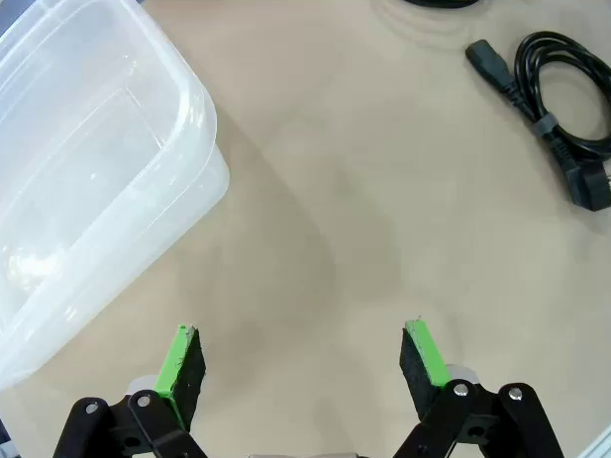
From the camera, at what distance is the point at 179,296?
0.251 m

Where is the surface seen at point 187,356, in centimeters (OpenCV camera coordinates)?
(-4.2, 4.6, 11.9)

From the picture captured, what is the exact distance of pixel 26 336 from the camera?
153mm

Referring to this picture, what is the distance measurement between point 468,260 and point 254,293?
6.01 inches

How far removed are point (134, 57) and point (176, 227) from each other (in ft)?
0.553

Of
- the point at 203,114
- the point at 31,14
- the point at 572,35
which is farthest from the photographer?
the point at 572,35

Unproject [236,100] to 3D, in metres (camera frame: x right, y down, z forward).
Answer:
(-0.054, -0.102, 0.268)

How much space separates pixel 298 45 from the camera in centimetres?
26.9

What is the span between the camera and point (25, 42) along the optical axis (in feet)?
0.617

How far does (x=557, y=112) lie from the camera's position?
0.787ft

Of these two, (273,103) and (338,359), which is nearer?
(338,359)

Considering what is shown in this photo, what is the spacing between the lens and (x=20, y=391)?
0.841 ft

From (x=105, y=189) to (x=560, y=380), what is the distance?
1.301 feet

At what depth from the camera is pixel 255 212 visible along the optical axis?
9.99 inches

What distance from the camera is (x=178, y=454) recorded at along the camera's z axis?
7.0 centimetres

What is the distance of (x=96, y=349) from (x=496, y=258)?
1.055 ft

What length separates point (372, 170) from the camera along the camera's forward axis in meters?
0.249

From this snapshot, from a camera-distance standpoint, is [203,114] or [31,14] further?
[31,14]

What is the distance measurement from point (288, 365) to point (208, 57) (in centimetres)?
25.5

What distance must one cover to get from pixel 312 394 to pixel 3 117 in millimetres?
342

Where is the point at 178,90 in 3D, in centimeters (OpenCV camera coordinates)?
(-5.6, -6.2, 14.5)

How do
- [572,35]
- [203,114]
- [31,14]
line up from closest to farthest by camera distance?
[203,114] → [31,14] → [572,35]
